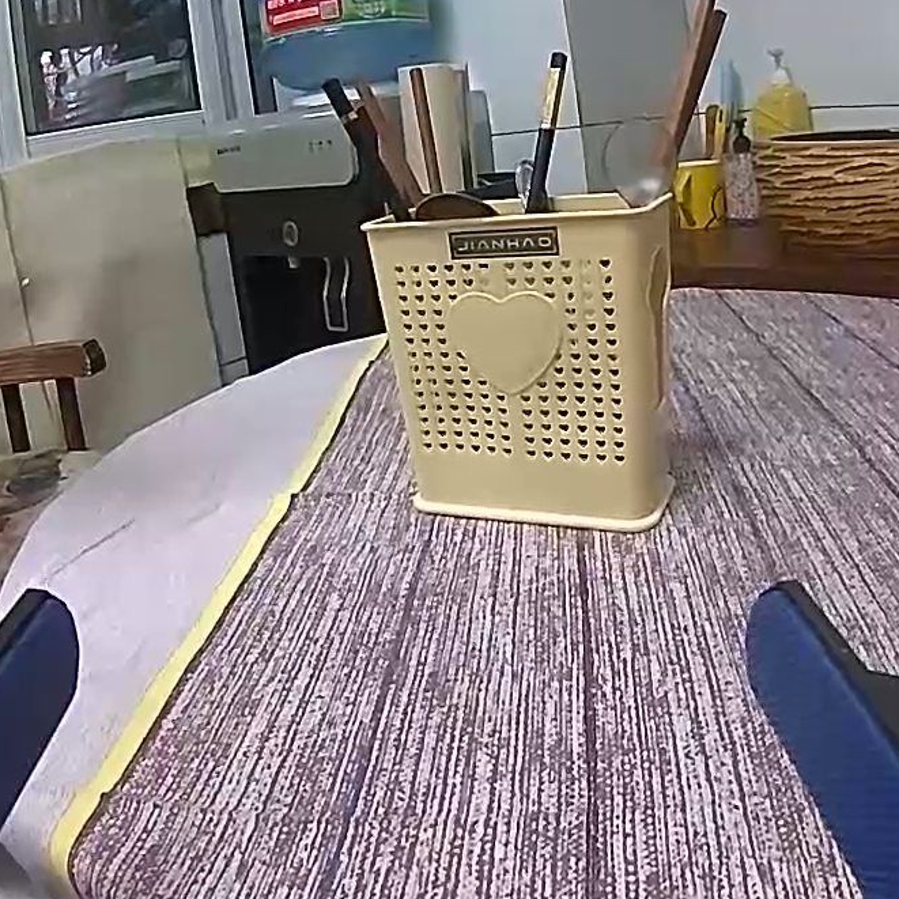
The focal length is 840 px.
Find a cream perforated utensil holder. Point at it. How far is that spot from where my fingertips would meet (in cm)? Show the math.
Where the fingertips would meet: pixel (415, 585), depth: about 12.9 cm
Cream perforated utensil holder: pixel (531, 367), depth: about 38.1 cm
Ahead = object depth - fingertip depth = 38.1 - 12.9 = 25.2 cm
Right of the fingertips: about 5.5 cm
Down from the fingertips: about -3.0 cm
Distance = sqrt(ahead^2 + right^2 + down^2) = sqrt(25.2^2 + 5.5^2 + (-3.0)^2) = 26.0 cm
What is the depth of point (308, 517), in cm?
44.6
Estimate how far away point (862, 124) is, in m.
1.16
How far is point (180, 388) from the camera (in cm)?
123.8
